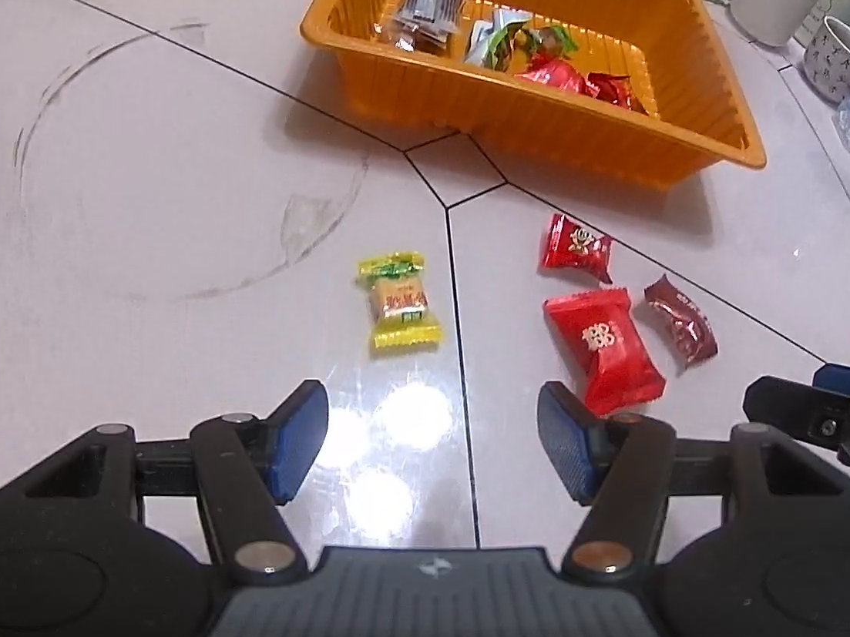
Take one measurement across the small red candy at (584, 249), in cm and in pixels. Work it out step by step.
Real size ≈ 3.6 cm
Opposite edges: (544, 240), (609, 255)
Apparent size = √((609 - 544)² + (255 - 240)²) = 67 px
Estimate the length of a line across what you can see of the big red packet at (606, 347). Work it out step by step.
Real size ≈ 3.4 cm
Opposite edges: (574, 361), (638, 334)
Apparent size = √((638 - 574)² + (361 - 334)²) = 69 px
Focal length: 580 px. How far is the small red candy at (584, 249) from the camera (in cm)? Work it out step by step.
Depth = focal length · real size / apparent size = 580 · 3.6 / 67 = 31.2 cm
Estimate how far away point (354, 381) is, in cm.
25.0
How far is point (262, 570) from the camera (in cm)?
5.7
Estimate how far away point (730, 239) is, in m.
0.352
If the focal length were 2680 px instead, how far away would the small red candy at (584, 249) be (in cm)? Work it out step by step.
Depth = focal length · real size / apparent size = 2680 · 3.6 / 67 = 144.0 cm
